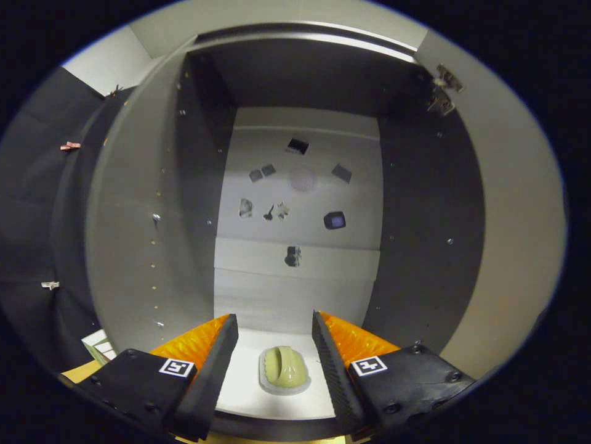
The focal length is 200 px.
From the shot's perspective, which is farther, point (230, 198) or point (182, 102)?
point (230, 198)

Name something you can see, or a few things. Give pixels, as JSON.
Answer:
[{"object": "pale ceiling", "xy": [272, 15]}]

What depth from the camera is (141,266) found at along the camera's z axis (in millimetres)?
172

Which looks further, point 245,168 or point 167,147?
point 245,168

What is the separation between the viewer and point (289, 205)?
420mm

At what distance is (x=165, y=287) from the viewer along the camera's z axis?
21.9 cm

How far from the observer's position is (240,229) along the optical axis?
1.355 feet

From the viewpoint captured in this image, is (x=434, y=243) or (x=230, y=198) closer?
(x=434, y=243)

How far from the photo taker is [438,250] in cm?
22.8

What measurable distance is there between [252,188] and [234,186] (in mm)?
42

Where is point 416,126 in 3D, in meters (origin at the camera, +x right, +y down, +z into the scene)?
(0.230, -0.201, 0.273)

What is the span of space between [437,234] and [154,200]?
0.39 m

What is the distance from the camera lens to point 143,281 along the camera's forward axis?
0.566 ft

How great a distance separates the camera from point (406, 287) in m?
0.29

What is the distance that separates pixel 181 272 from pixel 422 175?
1.436 feet

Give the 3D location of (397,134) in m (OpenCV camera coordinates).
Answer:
(0.227, -0.218, 0.349)

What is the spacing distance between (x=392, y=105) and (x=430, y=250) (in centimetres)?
37.4

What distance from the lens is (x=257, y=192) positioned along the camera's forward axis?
421mm
